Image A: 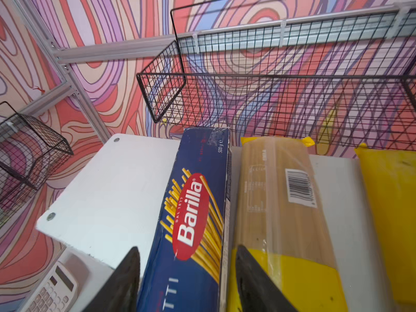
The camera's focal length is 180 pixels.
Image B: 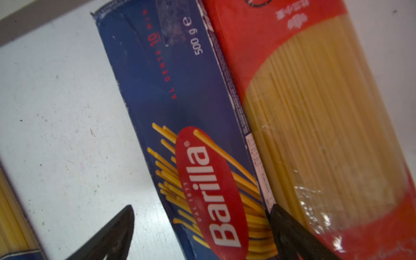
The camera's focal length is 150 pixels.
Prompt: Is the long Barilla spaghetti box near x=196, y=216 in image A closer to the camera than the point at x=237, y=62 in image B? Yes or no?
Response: no

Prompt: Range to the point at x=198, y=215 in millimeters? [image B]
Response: 91mm

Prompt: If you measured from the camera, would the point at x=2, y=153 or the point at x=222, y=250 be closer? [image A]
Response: the point at x=222, y=250

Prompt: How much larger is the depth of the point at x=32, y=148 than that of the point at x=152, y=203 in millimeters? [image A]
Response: 231mm

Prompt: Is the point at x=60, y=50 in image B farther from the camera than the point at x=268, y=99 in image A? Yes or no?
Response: no

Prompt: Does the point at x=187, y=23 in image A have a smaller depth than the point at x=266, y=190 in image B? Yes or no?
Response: no

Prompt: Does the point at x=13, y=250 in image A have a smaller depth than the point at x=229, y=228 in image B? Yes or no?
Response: no

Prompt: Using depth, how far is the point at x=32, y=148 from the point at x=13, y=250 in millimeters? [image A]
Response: 297mm

